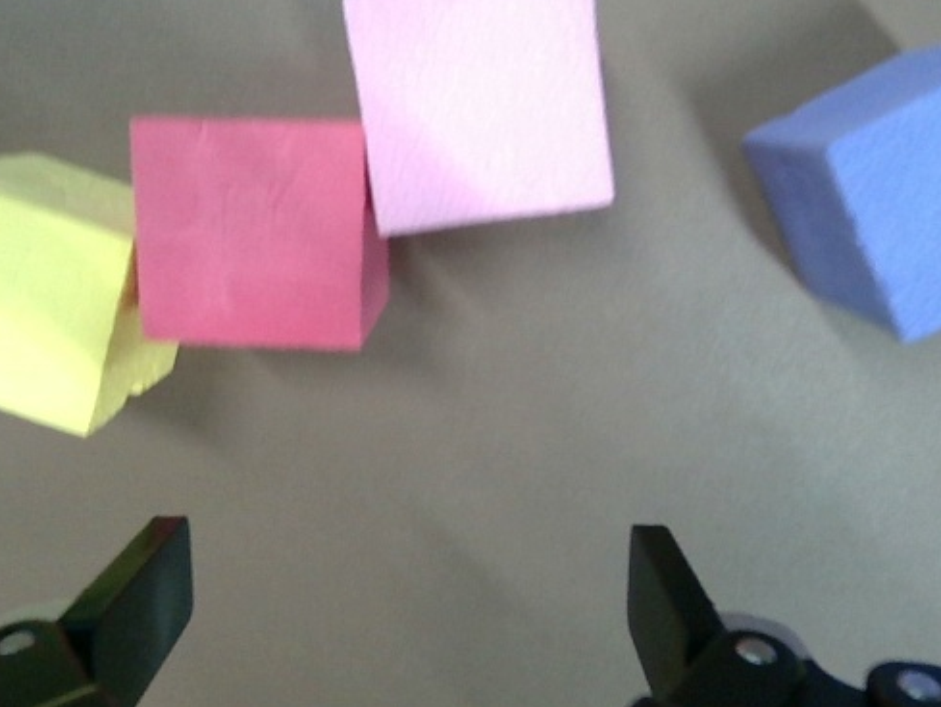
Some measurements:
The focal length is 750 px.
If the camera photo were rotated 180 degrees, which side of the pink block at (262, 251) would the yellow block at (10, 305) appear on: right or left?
right
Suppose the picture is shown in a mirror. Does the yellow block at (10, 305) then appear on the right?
yes
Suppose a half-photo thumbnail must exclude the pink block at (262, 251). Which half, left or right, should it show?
right
